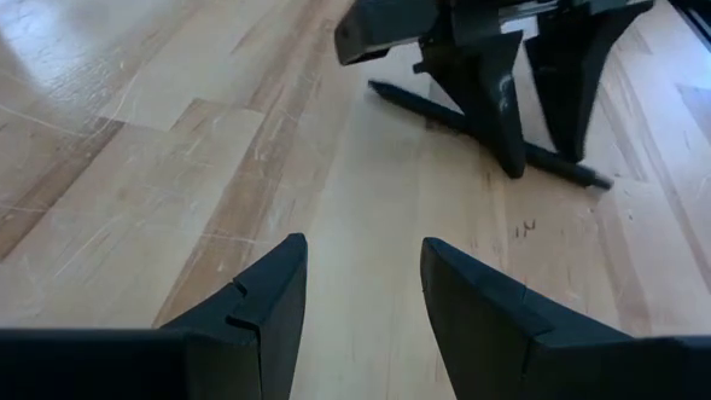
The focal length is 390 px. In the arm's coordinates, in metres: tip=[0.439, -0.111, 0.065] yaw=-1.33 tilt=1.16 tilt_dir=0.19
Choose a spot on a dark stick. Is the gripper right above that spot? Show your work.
Dark stick: at (546, 160)
Where the gripper would land: (340, 341)
Offset right in the picture ≈ 0.114 m
Offset up in the picture ≈ 0.100 m
Picture right, in the arm's axes = (cos(yaw), sin(yaw)) = (cos(-1.33), sin(-1.33)) = (0.238, -0.971)
Picture up, in the arm's axes = (-sin(yaw), cos(yaw)) = (0.971, 0.238)
Move = offset right × picture right + offset up × picture up = 0.114 × (0.238, -0.971) + 0.100 × (0.971, 0.238) = (0.124, -0.087) m
New position = tip + move = (0.439, -0.111) + (0.124, -0.087) = (0.563, -0.198) m
Distance to move = √(0.124² + (-0.087)²) = 0.151 m
Lined up (within 0.02 m)? 0.151 ≥ 0.02, so no
